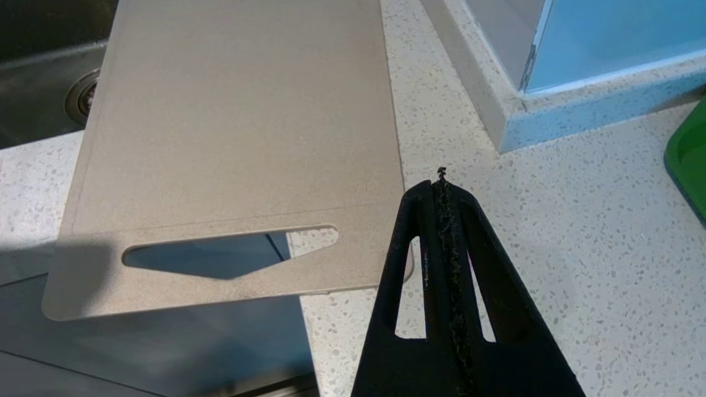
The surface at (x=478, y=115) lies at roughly 365 mm from the camera.
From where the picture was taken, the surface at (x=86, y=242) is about 348 mm away.
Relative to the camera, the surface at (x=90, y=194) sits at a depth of 366 mm.
